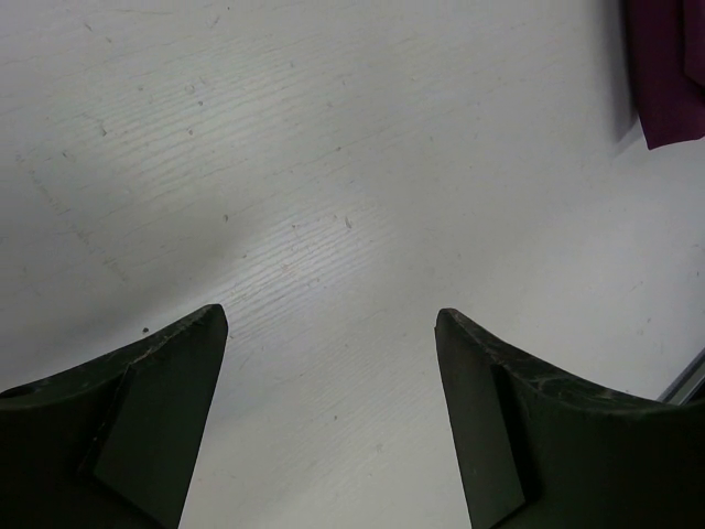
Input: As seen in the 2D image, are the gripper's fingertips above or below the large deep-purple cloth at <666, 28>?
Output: Below.
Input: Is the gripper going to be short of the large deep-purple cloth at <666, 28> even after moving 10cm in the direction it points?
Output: Yes
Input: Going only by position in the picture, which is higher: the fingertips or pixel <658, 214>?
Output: Pixel <658, 214>.
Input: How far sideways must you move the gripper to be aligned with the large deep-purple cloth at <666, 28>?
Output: 0.233m right.
